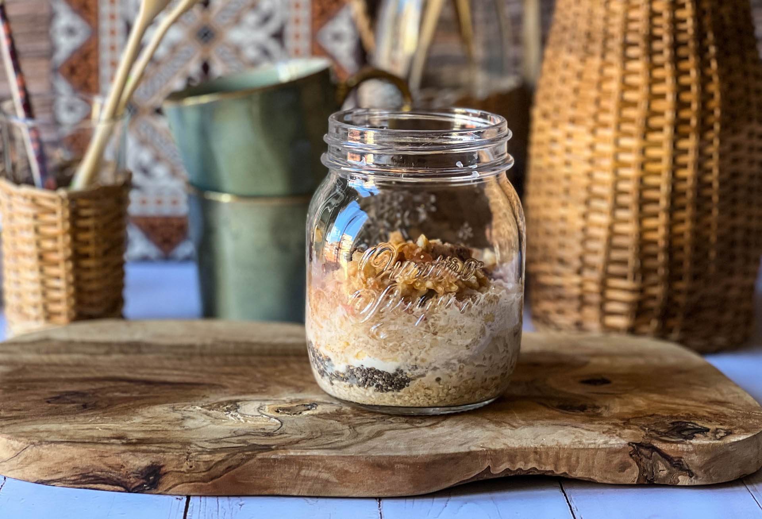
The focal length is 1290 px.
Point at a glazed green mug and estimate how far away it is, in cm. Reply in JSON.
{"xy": [261, 126], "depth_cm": 69.9}
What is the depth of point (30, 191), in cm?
69.5
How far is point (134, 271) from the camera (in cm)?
88.5
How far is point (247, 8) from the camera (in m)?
0.849
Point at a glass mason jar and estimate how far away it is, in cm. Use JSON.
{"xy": [416, 261], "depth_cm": 58.1}
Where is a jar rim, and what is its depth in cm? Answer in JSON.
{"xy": [418, 144], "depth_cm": 58.0}
